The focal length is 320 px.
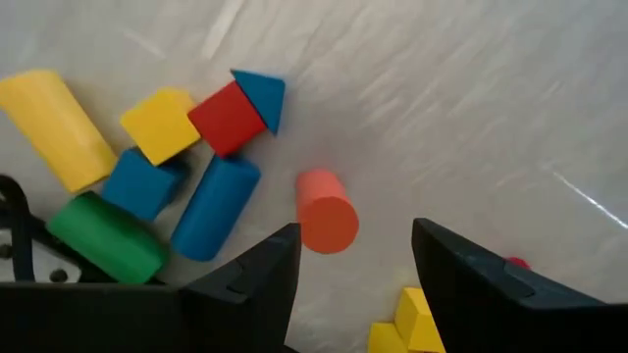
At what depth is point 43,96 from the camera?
158mm

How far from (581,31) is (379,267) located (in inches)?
7.62

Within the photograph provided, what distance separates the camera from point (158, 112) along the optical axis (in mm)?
156

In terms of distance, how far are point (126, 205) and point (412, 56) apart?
0.18 m

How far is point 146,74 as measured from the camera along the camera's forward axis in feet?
0.59

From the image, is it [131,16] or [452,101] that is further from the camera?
[452,101]

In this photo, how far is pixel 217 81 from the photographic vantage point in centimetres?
18.4

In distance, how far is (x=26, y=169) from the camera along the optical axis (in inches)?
7.42

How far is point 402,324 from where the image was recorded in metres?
0.22

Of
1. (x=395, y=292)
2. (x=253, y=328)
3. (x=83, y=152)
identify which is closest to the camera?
(x=253, y=328)

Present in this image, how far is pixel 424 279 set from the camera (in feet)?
0.31

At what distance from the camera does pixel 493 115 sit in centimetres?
20.0

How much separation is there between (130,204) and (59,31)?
0.10 m

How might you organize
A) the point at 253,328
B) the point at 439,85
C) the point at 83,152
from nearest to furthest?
the point at 253,328 → the point at 83,152 → the point at 439,85

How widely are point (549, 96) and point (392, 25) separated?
0.11 metres

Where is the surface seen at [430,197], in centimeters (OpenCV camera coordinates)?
(7.6, 1.2, 21.2)

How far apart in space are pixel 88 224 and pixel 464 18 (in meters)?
0.24

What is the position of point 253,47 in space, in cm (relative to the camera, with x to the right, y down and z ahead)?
(-3.6, -7.6, 18.1)

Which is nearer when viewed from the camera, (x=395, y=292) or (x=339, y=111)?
(x=339, y=111)

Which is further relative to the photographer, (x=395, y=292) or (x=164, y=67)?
(x=395, y=292)

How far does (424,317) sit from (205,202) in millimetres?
154

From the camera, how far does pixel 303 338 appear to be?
9.31 inches

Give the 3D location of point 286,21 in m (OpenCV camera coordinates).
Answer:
(-0.017, -0.089, 0.178)
